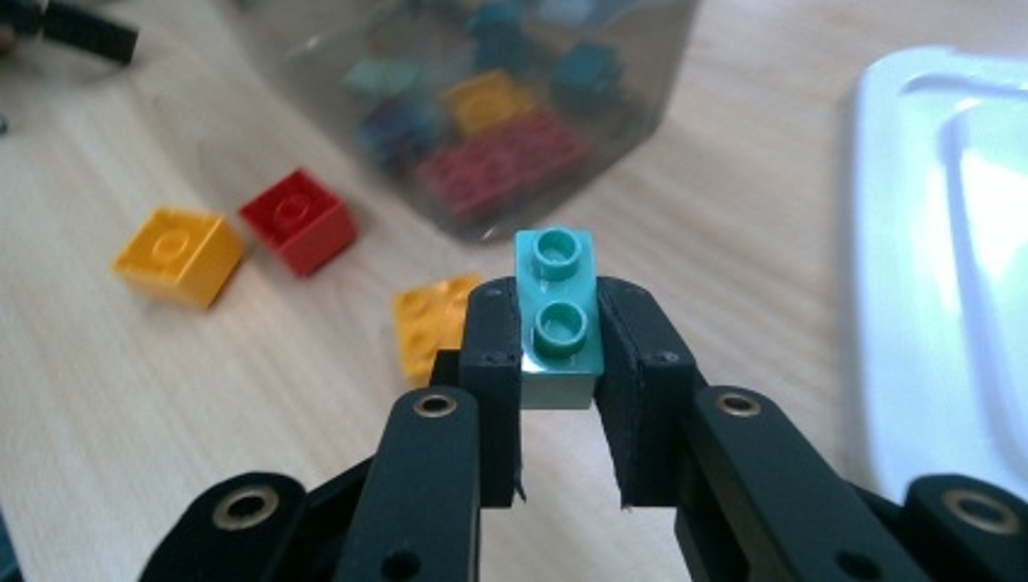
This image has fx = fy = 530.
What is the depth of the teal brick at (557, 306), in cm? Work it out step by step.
Actual size ≈ 3.8 cm
Endpoints: (554, 228), (563, 408)
Apparent size = √((563 - 554)² + (408 - 228)²) = 180 px
Distance from the camera = focal length · actual size / apparent size = 530 · 3.8 / 180 = 11.2 cm
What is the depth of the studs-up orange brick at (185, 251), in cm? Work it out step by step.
Actual size ≈ 3.7 cm
Endpoints: (153, 295), (212, 216)
Apparent size = √((212 - 153)² + (295 - 216)²) = 99 px
Distance from the camera = focal length · actual size / apparent size = 530 · 3.7 / 99 = 19.8 cm
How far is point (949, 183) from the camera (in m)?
0.201
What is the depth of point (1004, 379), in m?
0.159
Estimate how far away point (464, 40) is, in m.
0.126
